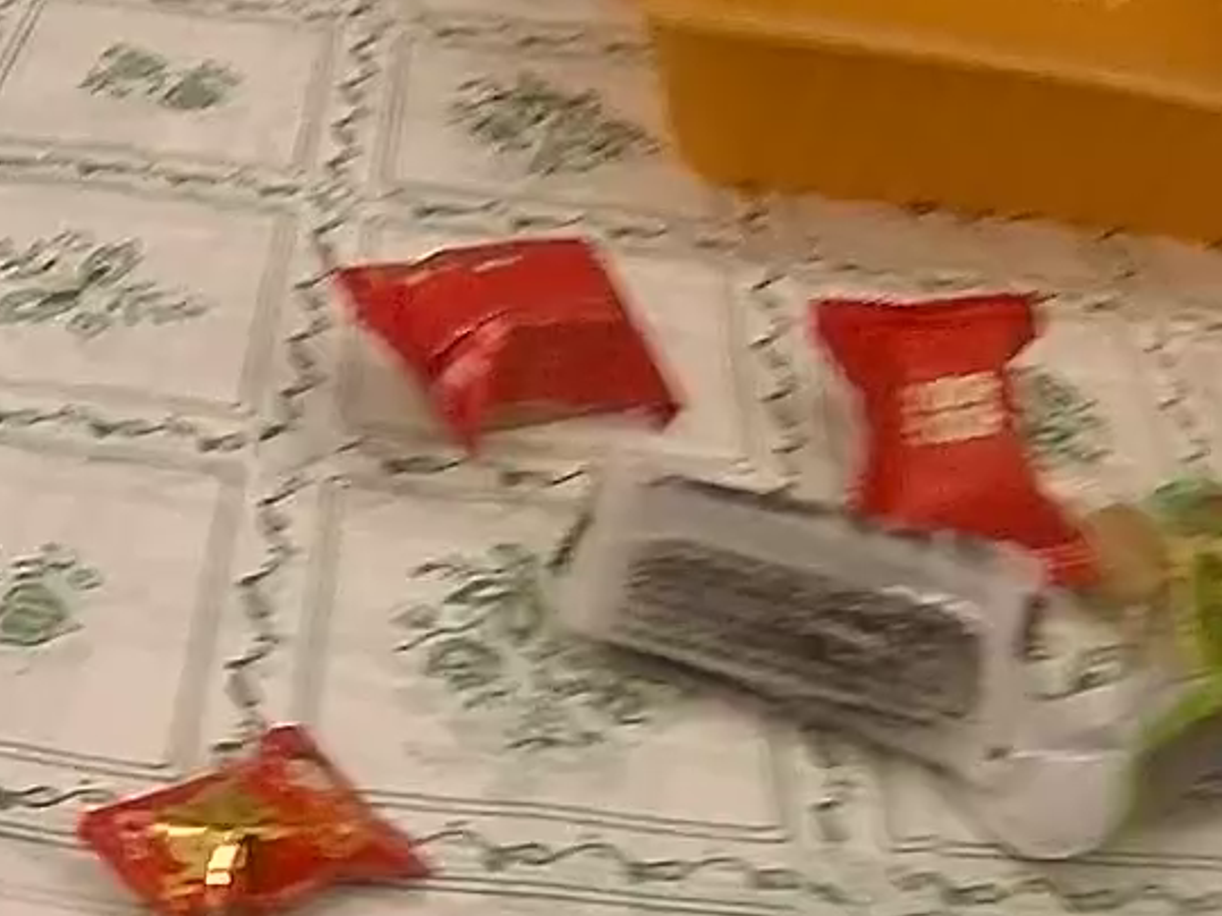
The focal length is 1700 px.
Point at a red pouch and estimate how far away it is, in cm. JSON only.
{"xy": [511, 343], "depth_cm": 31.5}
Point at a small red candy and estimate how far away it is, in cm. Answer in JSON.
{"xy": [250, 876], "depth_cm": 24.5}
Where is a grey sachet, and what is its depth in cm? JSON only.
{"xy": [794, 626], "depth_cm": 28.6}
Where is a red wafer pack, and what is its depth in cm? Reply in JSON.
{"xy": [942, 434], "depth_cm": 31.9}
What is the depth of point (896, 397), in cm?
32.7
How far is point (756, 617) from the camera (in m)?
0.287
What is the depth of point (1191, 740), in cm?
26.4
